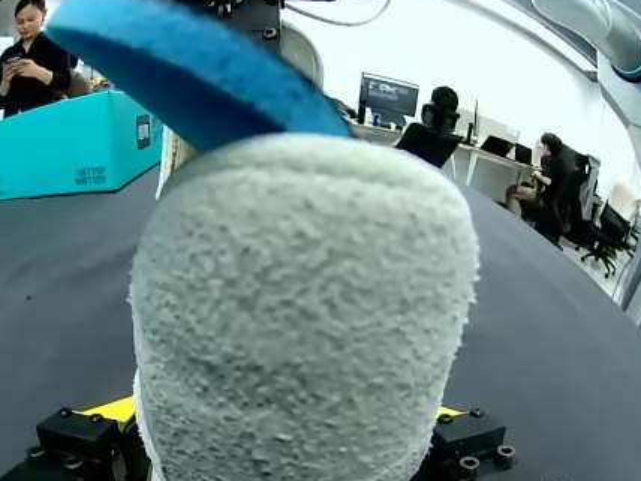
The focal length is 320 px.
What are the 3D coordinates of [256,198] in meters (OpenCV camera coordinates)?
(-0.009, -0.006, 0.043)

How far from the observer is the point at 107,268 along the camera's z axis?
0.648 feet

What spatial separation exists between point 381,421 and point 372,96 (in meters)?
3.244

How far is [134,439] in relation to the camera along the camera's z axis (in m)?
0.062

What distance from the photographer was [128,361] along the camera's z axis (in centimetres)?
12.8

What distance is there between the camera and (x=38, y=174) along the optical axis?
320mm

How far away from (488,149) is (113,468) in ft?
11.498

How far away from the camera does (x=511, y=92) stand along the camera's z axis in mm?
2946

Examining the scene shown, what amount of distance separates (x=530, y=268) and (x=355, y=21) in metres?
3.184

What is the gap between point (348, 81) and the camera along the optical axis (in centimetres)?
287.7

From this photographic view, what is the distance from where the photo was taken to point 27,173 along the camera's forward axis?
1.033 ft

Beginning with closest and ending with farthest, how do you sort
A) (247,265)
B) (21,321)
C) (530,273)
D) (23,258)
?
(247,265), (21,321), (23,258), (530,273)

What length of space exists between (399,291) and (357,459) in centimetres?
3.2

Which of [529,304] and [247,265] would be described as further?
[529,304]

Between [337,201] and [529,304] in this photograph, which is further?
[529,304]

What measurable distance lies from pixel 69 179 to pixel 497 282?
53.4cm

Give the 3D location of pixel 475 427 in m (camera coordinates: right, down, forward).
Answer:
(0.042, 0.046, 0.064)

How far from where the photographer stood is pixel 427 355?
4.9 cm

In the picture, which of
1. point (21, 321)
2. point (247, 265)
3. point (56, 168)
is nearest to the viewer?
point (247, 265)

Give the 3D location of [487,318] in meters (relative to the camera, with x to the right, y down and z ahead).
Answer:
(0.128, 0.054, 0.210)

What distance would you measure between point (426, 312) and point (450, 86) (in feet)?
11.917

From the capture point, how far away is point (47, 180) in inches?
12.89
